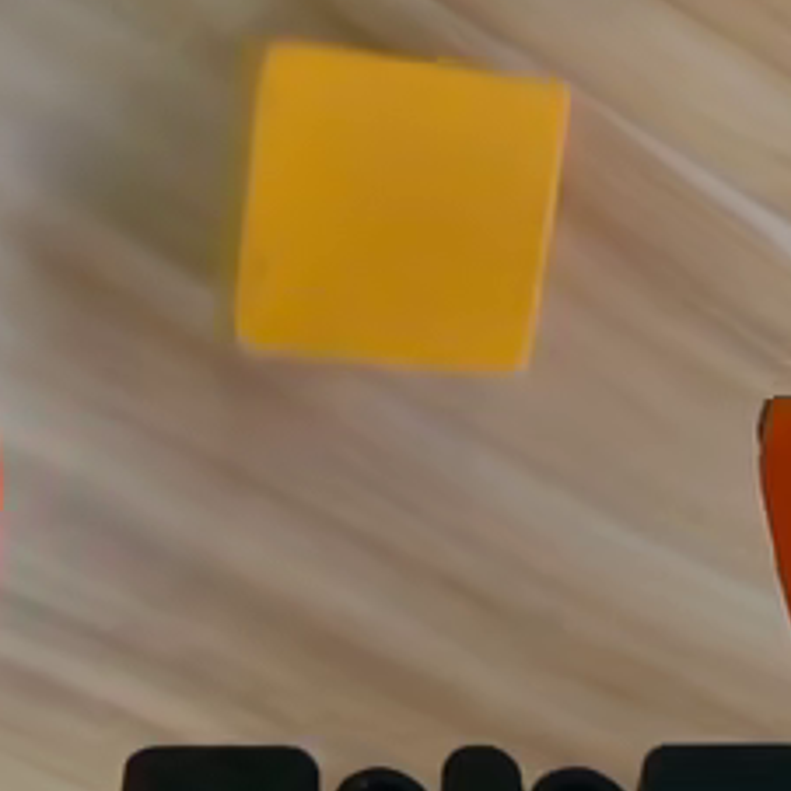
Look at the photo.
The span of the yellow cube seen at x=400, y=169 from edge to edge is 3.9 cm.
